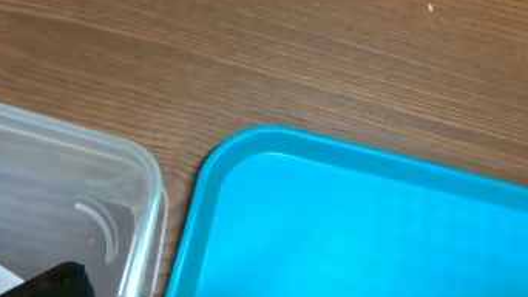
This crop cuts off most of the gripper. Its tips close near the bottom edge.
Prompt: To center the gripper on the teal tray at (x=379, y=268), go left or right?
Response: right

Prompt: Going 300 millimetres along the direction the fingers point: short of the teal tray at (x=379, y=268) still?
Response: no

